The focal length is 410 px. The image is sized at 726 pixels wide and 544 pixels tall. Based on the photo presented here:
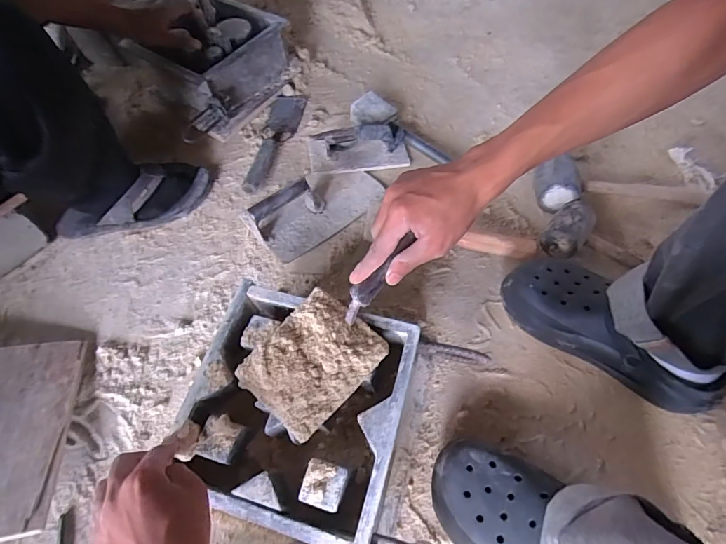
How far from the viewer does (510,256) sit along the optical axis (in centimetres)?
63.1

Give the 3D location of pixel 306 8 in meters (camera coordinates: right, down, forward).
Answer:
(-0.138, -0.649, 1.003)

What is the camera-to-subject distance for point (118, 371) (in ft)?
1.935

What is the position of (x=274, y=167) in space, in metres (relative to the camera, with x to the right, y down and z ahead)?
(-0.166, -0.196, 0.762)

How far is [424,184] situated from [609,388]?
1.263ft

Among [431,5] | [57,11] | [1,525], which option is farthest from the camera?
[431,5]

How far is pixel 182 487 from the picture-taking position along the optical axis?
0.334 meters

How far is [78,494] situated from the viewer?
0.518m

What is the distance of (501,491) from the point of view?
0.424 metres

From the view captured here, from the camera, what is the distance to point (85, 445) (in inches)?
21.68

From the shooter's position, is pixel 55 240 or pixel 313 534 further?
pixel 55 240

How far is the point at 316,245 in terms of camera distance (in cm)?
66.2

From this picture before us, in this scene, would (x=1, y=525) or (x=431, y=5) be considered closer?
(x=1, y=525)

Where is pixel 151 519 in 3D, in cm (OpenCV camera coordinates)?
(-15.6, 18.3, 30.1)

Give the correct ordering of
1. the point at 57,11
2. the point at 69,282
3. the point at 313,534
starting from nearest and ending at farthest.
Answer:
the point at 313,534 → the point at 57,11 → the point at 69,282

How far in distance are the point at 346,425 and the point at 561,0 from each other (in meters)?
1.130

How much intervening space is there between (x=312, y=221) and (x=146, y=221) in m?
0.289

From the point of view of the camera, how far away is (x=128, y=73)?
0.921 meters

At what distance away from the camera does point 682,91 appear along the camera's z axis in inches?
13.28

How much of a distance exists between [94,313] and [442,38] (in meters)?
0.930

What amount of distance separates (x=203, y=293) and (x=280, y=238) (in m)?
0.149

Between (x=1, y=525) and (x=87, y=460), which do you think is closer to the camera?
(x=1, y=525)

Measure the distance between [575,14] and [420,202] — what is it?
0.962 m
